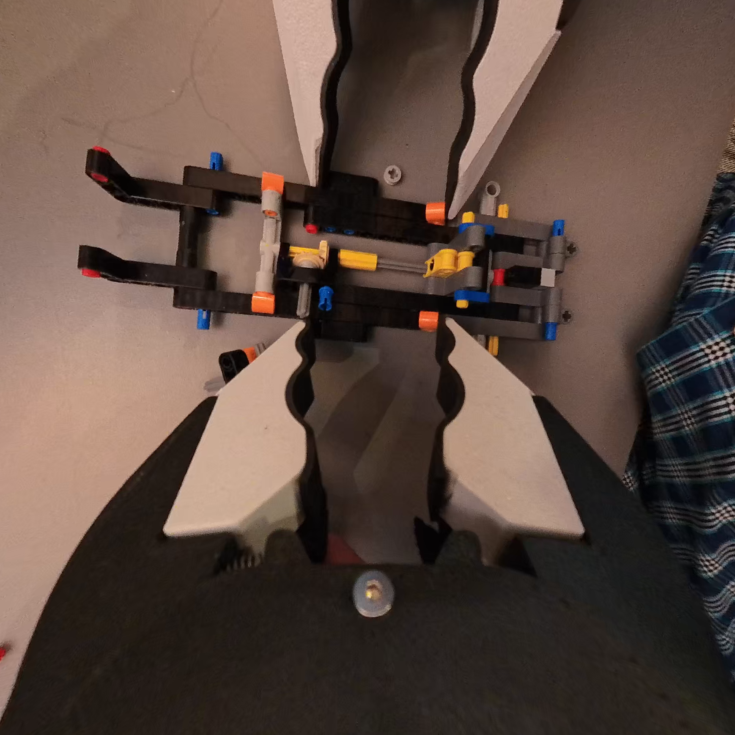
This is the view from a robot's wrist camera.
Input: Could you estimate how far the spot at (175, 626) is from the camera? In metres, please.
Output: about 0.048 metres
Input: For the spot at (415, 235) and the spot at (142, 725), whose distance to the camera is larger?
Output: the spot at (415, 235)
Input: Depth reading at the spot at (82, 177)? In metres, please.
Output: about 0.135 metres
Input: Camera distance of the spot at (686, 416)? In metres, please.
Output: about 0.142 metres
